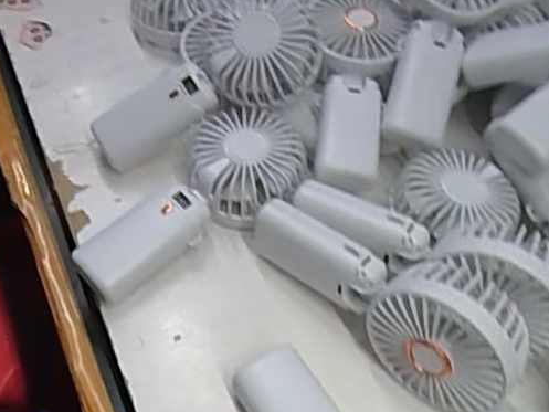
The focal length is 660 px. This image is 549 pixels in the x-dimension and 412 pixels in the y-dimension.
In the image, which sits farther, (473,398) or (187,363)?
(187,363)

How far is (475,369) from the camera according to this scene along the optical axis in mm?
363

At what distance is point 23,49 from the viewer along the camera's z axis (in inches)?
23.06

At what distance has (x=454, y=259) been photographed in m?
0.388

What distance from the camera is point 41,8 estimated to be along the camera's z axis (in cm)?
62.6

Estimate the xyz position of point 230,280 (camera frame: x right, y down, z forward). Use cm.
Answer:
(-3.1, 5.1, 45.7)

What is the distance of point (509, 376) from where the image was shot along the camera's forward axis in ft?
1.205

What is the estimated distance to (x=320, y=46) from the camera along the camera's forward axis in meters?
0.495

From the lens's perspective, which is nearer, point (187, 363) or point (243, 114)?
point (187, 363)

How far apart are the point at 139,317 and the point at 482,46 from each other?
0.314 metres

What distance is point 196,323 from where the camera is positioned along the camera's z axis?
0.436 metres

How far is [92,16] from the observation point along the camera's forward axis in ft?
2.049

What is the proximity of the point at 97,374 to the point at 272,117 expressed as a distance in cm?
21.6

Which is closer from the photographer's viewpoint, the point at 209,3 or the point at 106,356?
the point at 106,356

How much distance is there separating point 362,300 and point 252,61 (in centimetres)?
18.9

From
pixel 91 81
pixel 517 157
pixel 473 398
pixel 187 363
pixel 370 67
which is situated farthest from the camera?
pixel 91 81

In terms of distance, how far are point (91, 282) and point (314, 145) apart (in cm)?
19.4

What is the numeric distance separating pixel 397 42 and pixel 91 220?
0.861 feet

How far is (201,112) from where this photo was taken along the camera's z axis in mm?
490

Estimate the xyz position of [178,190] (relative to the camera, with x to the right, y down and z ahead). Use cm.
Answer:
(-6.7, -1.1, 46.1)

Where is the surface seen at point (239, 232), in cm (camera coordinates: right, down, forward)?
(-2.6, 1.9, 47.7)

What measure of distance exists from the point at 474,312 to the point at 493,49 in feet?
0.750

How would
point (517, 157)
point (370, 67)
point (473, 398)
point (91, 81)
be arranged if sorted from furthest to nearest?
1. point (91, 81)
2. point (370, 67)
3. point (517, 157)
4. point (473, 398)
